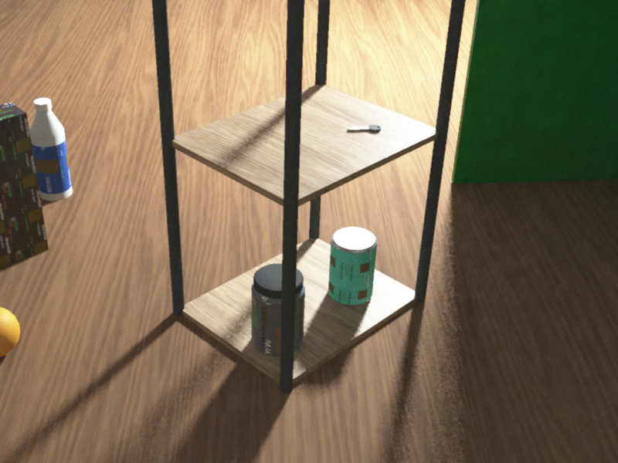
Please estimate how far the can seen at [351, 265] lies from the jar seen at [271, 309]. Approximately 18cm.
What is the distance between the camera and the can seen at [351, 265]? Approximately 130cm.
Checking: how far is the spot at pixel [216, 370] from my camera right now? Approximately 122cm.
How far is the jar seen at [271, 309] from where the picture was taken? Approximately 118cm.
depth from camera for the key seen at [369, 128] Approximately 121cm.
